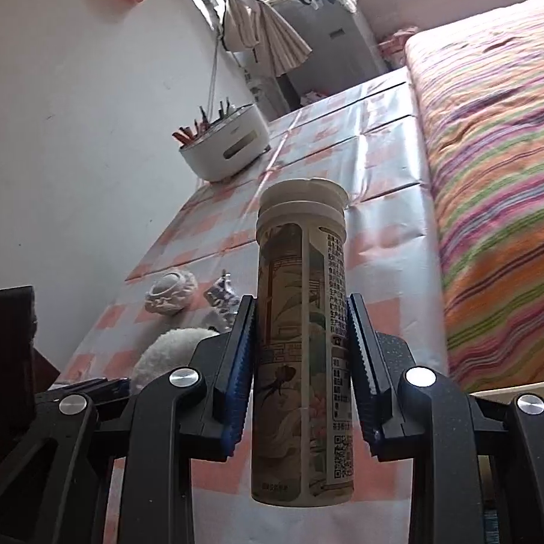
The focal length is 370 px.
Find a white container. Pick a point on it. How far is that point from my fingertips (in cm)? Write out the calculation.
Where the fingertips would meet: pixel (302, 320), depth ~ 12.9 cm
White container: pixel (302, 463), depth ~ 8.0 cm
Ahead = object depth - fingertip depth = 8.0 - 12.9 = -4.9 cm
Right of the fingertips ~ 0.0 cm
Down from the fingertips ~ 2.6 cm
Total distance = sqrt(ahead**2 + right**2 + down**2) = sqrt((-4.9)**2 + 0.0**2 + 2.6**2) = 5.5 cm
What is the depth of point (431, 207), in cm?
39.6
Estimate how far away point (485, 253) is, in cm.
28.9
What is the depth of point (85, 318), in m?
0.748
